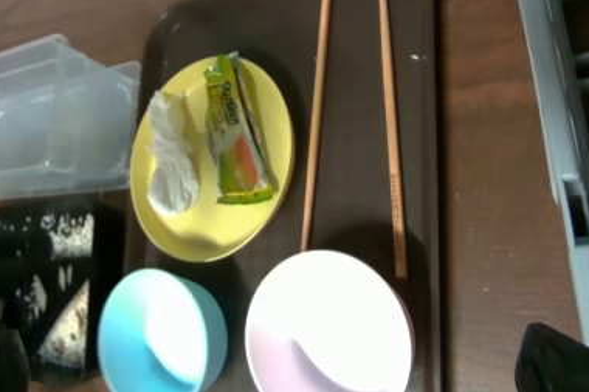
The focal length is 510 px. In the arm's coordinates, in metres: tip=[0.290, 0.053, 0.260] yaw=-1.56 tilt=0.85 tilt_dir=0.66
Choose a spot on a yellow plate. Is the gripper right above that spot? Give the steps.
Yellow plate: at (199, 236)
Spot straight below the gripper: (506, 318)
Gap right in the image: about -0.248 m
Gap up in the image: about 0.067 m
Image right, in the arm's axes = (cos(yaw), sin(yaw)) = (cos(-1.56), sin(-1.56)) = (0.011, -1.000)
Image up, in the arm's axes = (-sin(yaw), cos(yaw)) = (1.000, 0.011)
Move = gap right * image right + gap up * image up = -0.248 * (0.011, -1.000) + 0.067 * (1.000, 0.011) = (0.064, 0.249) m
Target = tip + move = (0.290, 0.053) + (0.064, 0.249) = (0.354, 0.302) m
Length of the move = sqrt(0.064^2 + 0.249^2) = 0.257 m
Lined up (within 0.02 m)? 0.257 >= 0.02, so no
